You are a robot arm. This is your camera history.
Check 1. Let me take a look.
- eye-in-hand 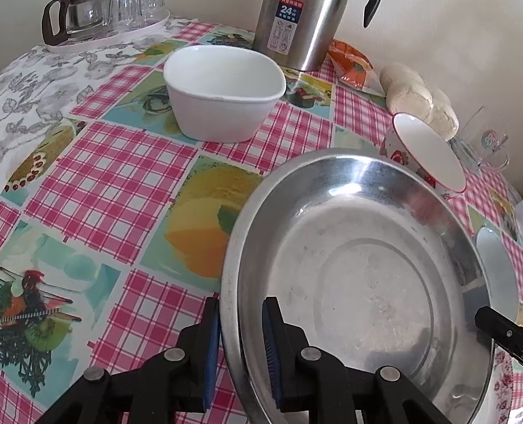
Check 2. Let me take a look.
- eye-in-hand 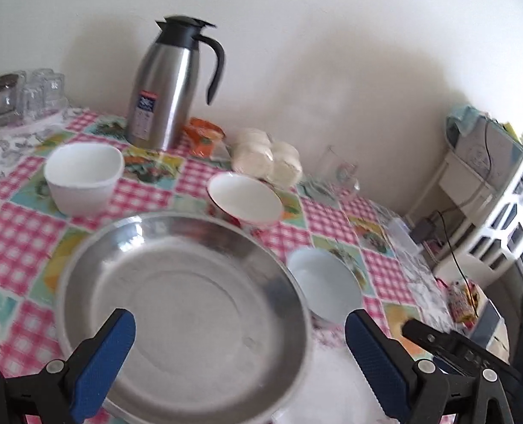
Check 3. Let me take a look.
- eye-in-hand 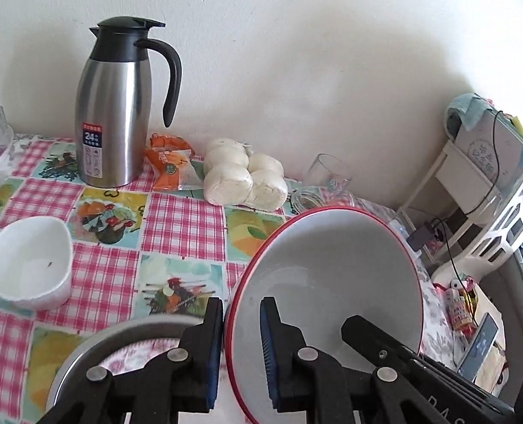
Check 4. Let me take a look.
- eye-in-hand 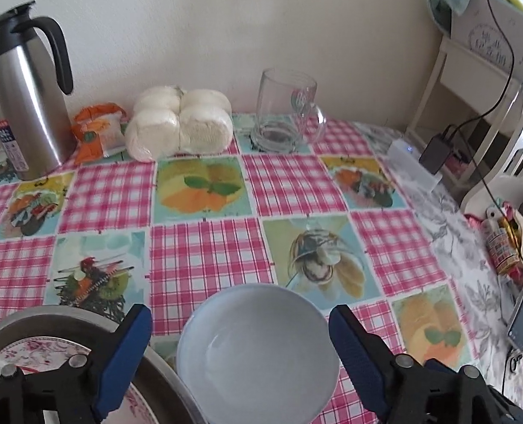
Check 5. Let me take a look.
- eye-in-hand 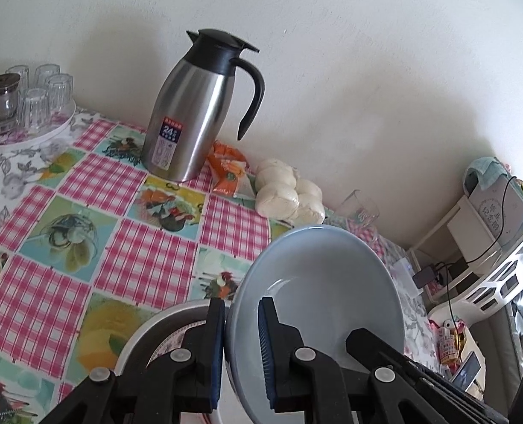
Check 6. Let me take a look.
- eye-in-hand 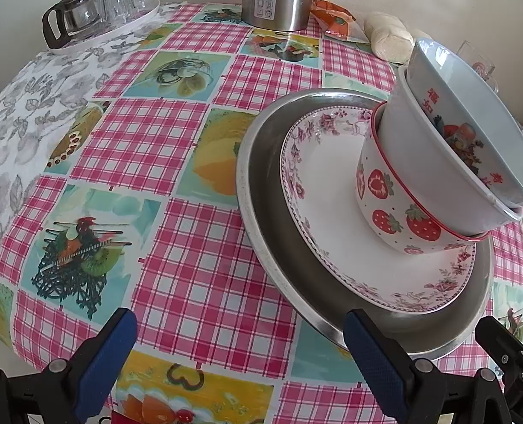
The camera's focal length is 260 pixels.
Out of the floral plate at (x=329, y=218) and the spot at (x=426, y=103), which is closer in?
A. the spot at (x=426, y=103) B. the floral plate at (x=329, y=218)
A
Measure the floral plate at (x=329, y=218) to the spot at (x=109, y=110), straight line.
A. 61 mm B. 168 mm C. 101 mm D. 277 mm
D
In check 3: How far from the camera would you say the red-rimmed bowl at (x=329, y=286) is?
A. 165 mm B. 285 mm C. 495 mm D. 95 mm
A
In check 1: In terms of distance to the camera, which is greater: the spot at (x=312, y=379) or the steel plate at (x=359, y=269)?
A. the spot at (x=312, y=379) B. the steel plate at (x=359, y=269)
B
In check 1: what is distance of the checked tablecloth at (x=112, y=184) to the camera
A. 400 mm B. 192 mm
B
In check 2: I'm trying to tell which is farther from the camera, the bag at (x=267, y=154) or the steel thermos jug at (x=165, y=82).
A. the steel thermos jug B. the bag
B
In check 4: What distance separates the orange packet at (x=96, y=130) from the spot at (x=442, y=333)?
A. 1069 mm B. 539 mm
B
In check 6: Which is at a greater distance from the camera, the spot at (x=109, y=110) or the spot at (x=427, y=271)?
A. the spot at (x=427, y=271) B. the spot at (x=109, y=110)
B
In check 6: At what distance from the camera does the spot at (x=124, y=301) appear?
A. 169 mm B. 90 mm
A
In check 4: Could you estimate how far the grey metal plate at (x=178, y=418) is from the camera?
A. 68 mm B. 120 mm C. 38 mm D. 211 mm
B
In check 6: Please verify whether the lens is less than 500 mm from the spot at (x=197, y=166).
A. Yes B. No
A
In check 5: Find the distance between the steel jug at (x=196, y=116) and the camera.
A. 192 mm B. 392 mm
B
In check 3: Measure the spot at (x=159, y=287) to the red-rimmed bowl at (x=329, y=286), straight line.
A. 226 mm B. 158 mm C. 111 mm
A
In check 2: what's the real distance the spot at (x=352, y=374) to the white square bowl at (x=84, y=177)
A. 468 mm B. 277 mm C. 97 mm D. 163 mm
A
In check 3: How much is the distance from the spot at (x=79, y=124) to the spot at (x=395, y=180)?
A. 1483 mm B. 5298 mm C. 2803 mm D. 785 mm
D
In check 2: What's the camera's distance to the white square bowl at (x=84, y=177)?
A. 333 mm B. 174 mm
A
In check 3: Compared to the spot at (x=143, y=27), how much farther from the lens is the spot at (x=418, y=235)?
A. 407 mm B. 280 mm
B
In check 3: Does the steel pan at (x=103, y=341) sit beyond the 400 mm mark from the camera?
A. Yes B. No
B
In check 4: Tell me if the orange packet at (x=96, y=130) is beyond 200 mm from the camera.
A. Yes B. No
A
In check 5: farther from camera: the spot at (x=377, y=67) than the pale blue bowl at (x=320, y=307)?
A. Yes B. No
A
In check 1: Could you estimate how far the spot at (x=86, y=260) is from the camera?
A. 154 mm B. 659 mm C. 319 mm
A
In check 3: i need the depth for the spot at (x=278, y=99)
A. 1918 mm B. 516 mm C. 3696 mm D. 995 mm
B
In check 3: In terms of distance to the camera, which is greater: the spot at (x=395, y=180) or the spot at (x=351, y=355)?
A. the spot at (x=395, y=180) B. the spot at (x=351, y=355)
A
